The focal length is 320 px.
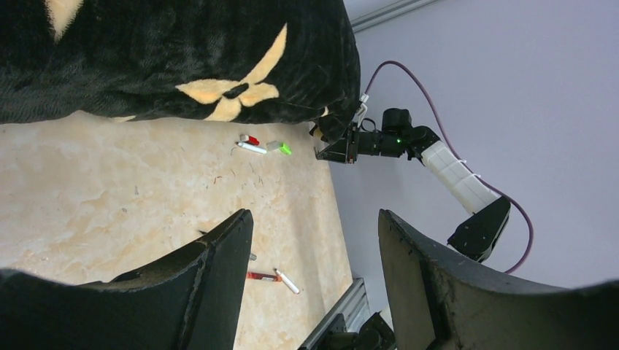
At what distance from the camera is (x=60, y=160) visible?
11.01 inches

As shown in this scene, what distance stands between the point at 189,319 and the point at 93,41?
193 mm

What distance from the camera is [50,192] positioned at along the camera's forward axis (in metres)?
0.267

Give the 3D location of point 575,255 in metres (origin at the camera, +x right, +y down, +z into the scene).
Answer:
(0.616, 0.190, 0.736)

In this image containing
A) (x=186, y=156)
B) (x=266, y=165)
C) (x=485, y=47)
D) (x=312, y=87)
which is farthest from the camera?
(x=485, y=47)

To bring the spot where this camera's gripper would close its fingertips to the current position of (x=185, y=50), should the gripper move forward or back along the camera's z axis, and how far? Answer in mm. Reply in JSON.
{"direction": "forward", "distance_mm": 97}

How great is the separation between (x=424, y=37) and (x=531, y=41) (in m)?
0.250

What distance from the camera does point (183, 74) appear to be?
27.0 centimetres

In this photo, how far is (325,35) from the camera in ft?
1.414

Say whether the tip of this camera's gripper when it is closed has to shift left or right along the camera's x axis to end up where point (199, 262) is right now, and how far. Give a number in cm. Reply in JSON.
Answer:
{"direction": "left", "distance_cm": 3.1}

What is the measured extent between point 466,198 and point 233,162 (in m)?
0.452

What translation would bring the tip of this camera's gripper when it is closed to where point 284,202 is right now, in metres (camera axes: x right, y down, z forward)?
(-0.060, 0.035, 0.476)

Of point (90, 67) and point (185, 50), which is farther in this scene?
point (185, 50)

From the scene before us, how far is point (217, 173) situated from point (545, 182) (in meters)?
0.759

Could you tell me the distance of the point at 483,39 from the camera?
0.792 meters

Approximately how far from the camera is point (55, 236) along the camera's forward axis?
0.264 metres

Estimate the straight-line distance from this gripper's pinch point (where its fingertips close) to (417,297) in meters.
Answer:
0.067

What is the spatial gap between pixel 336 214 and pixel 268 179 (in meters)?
0.325

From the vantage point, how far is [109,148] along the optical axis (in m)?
0.323

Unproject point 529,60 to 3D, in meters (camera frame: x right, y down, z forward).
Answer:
(0.521, -0.277, 0.755)

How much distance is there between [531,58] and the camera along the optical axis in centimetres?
75.3

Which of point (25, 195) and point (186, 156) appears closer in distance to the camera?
point (25, 195)

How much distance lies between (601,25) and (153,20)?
92.4 centimetres

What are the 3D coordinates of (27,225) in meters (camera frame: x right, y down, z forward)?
(-0.229, 0.041, 0.249)

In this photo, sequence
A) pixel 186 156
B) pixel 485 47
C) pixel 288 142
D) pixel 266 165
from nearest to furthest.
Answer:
1. pixel 186 156
2. pixel 266 165
3. pixel 288 142
4. pixel 485 47

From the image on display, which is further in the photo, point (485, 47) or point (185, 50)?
point (485, 47)

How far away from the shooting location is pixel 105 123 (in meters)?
0.324
